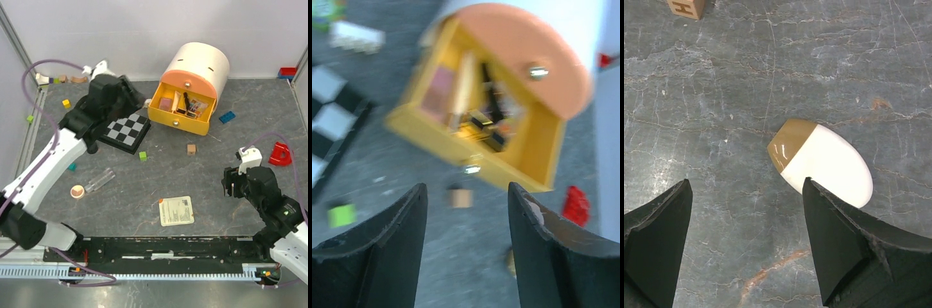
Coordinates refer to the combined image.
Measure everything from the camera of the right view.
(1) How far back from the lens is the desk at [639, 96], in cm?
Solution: The depth is 26.3 centimetres.
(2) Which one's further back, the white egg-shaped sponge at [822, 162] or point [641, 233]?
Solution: I'd go with the white egg-shaped sponge at [822, 162].
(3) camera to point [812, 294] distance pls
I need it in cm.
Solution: About 25.1 centimetres from the camera.
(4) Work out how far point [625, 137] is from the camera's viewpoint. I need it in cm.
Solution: Close to 25.7 centimetres.
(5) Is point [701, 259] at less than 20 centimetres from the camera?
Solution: nope
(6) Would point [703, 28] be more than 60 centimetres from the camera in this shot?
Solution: nope
